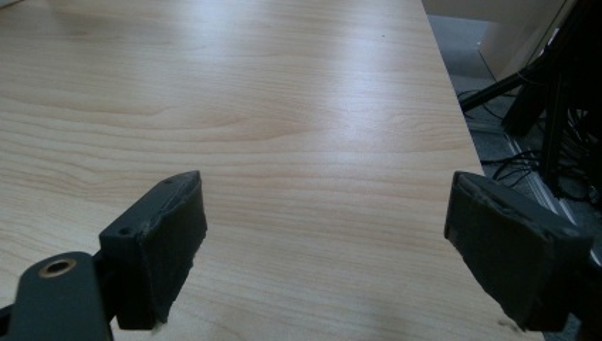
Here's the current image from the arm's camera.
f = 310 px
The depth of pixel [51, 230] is 0.14m.
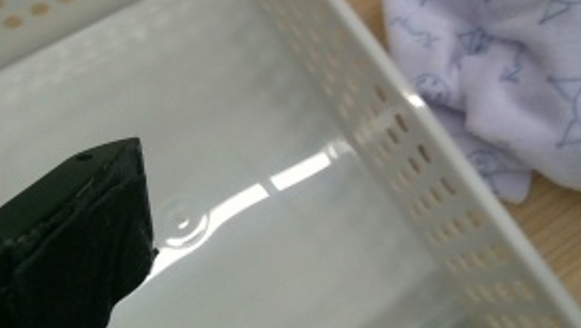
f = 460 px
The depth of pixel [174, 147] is 0.25m.
